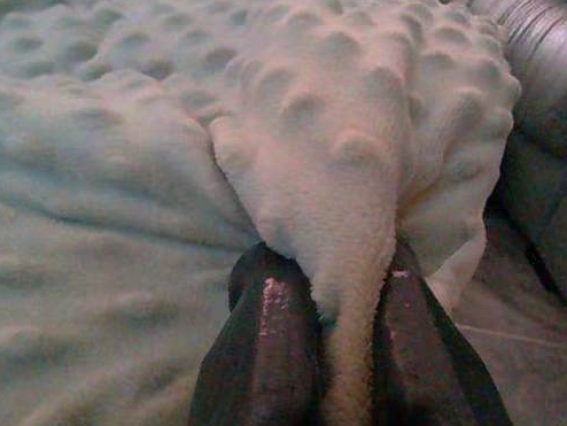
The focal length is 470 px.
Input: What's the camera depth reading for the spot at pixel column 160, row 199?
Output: 99 mm
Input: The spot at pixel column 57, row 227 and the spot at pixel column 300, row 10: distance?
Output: 87 mm
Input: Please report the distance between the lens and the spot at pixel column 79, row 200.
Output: 99 mm
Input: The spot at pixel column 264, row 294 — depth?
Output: 68 mm
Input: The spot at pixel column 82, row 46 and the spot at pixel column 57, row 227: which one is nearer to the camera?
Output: The spot at pixel column 57, row 227
